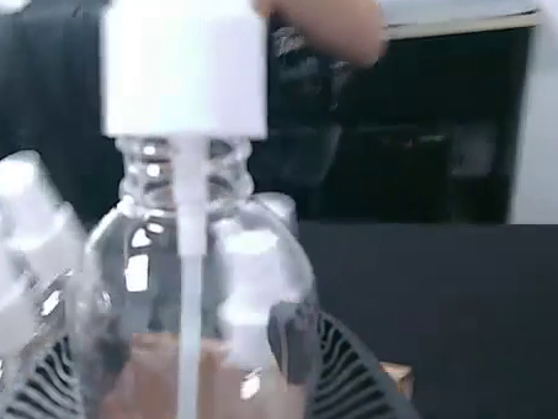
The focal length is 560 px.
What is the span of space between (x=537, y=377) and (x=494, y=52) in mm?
1398

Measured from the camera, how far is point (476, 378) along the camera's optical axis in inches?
11.07

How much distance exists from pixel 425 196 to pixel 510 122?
0.310 meters

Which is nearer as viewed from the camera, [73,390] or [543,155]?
[73,390]

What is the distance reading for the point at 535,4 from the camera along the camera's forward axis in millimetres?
1476

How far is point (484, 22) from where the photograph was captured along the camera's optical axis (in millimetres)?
1467

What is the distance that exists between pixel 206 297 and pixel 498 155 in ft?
5.534

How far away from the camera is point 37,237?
0.194m

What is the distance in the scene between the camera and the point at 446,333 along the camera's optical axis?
31.4 cm

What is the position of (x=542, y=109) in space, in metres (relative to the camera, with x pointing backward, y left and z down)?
(-1.598, -0.711, -0.271)

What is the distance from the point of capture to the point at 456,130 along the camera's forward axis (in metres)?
1.608

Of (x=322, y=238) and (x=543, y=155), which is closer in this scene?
(x=322, y=238)

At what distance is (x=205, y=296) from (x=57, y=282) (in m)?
0.128

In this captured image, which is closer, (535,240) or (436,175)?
(535,240)

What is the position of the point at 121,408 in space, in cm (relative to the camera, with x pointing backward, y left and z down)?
(-9.4, 2.7, 3.4)

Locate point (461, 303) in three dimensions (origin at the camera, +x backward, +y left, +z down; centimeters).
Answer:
(-33.5, -10.6, 5.5)

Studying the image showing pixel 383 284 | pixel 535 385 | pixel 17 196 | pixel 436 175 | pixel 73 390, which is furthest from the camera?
pixel 436 175

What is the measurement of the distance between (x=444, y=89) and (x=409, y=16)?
8.33 inches

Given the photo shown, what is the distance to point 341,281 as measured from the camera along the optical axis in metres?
0.370

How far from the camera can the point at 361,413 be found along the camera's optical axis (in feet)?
0.311

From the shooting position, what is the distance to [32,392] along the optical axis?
9.3 cm

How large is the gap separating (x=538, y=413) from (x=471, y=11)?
4.589 ft

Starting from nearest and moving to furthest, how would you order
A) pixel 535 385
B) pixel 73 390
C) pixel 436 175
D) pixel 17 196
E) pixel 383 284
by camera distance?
1. pixel 73 390
2. pixel 17 196
3. pixel 535 385
4. pixel 383 284
5. pixel 436 175
